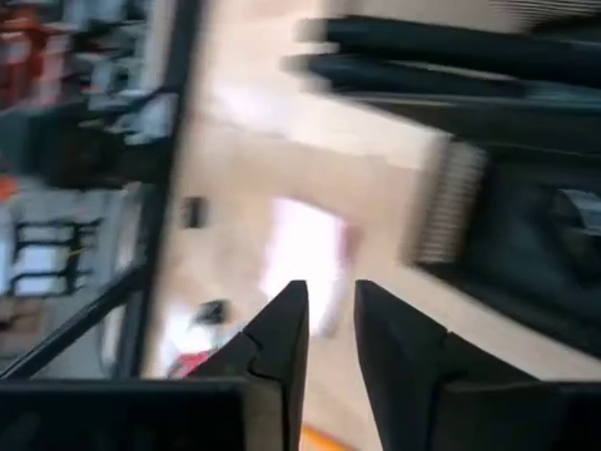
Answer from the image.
Query: From fingertips to the organizer at (x=565, y=238), what's the distance? (Unit: millimeters) Roughly is fine. Answer in a sentence.
Result: The gap from the gripper tips to the organizer at (x=565, y=238) is around 101 mm.
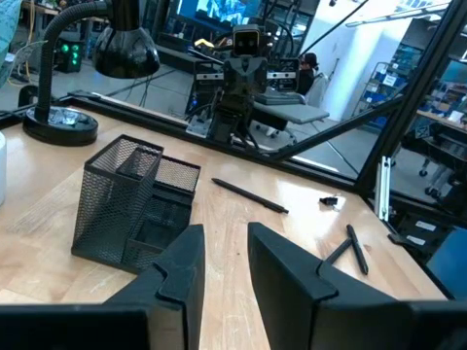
Query: From fingertips to the organizer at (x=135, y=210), what's the distance? (Unit: millimeters) Roughly is fine. Answer in a sentence.
Result: The gap from the gripper tips to the organizer is around 191 mm.
